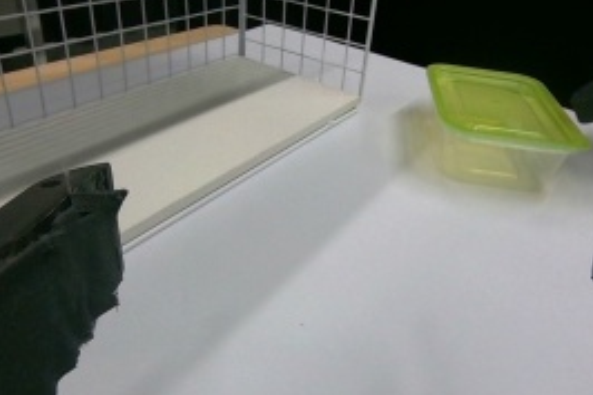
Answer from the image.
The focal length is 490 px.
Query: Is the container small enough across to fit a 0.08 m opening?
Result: no
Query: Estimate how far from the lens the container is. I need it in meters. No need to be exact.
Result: 0.35
